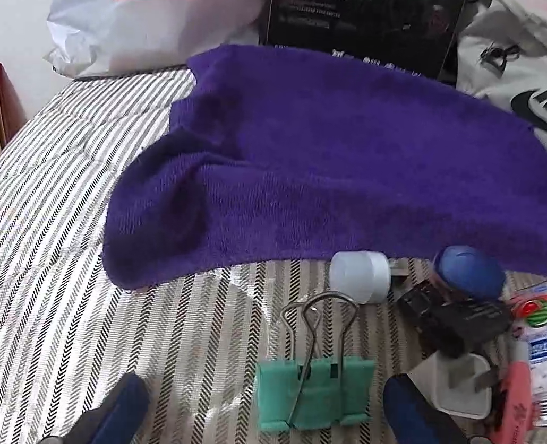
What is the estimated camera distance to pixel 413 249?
0.157m

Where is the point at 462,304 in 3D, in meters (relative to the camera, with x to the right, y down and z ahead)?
(0.080, 0.031, 0.117)

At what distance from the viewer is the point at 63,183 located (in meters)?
0.184

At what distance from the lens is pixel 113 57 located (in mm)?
279

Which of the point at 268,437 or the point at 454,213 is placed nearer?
the point at 268,437

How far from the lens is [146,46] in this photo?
0.907ft

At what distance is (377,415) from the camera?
106mm

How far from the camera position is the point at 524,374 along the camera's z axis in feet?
0.327

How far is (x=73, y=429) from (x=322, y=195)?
4.94 inches

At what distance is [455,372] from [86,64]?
396 millimetres

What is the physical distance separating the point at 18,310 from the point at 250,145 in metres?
0.166

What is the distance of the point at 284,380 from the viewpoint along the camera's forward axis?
100 mm

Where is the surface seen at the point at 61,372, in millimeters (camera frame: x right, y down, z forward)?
(-90, 58, 104)

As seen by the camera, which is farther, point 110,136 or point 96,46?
point 96,46

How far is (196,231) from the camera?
0.141m

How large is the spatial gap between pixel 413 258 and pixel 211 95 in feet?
0.519

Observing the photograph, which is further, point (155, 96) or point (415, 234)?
point (155, 96)

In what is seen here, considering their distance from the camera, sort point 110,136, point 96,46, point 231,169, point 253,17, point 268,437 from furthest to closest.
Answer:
point 253,17 > point 96,46 > point 110,136 > point 231,169 > point 268,437

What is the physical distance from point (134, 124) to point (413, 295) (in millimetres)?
227

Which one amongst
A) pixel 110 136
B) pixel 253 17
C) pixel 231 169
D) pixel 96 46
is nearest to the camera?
pixel 231 169

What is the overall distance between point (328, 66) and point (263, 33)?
10.7 centimetres

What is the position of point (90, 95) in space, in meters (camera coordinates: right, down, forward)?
(-0.180, -0.138, 0.277)

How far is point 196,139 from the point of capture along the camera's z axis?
0.459ft
